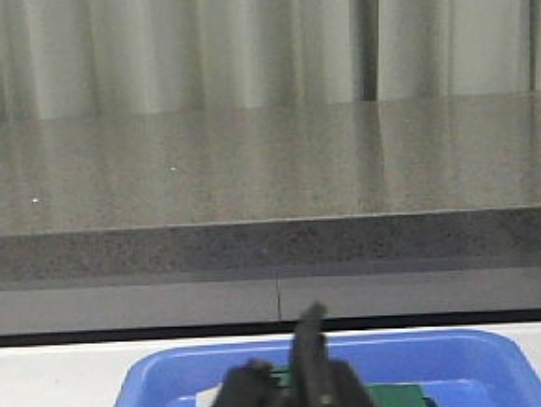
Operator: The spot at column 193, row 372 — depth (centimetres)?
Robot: 64
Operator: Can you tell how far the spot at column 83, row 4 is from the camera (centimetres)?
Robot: 137
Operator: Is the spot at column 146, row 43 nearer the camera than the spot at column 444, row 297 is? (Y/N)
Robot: N
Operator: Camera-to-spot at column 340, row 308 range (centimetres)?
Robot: 75
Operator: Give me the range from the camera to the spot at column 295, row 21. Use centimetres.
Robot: 139
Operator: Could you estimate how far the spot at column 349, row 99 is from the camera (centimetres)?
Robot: 138
